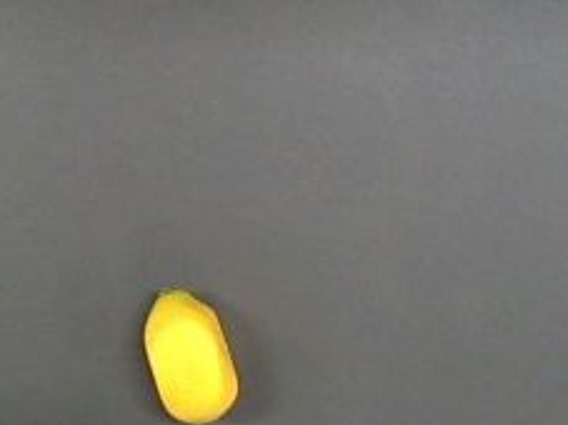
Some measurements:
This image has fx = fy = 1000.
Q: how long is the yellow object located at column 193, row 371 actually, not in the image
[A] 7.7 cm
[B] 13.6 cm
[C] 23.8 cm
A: [A] 7.7 cm
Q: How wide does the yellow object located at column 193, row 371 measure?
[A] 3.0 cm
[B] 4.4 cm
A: [B] 4.4 cm
